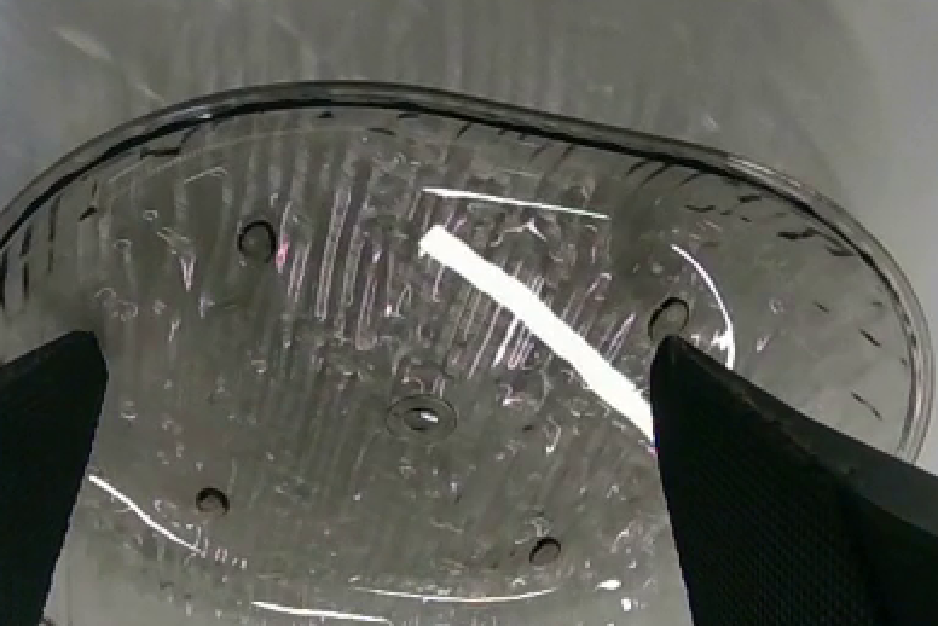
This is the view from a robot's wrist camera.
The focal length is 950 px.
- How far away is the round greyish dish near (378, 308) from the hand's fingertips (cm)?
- 0.9 cm
